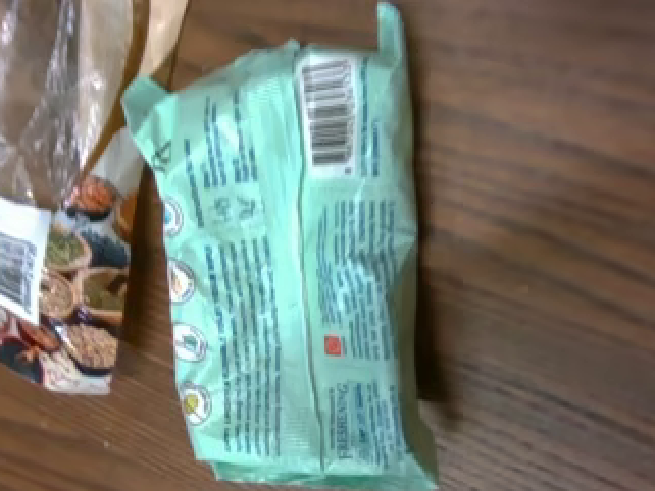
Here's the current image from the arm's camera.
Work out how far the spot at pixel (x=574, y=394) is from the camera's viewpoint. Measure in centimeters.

Estimated at 17.8 cm.

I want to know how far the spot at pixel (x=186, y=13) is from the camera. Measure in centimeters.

19.1 cm from the camera.

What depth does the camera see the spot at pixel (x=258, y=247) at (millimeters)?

It's roughly 173 mm from the lens.

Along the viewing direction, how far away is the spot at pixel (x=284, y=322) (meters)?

Its depth is about 0.174 m.

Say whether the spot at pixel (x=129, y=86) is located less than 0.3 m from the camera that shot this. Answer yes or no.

yes

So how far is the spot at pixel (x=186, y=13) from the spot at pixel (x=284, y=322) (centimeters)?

It comes to 9.4 cm.

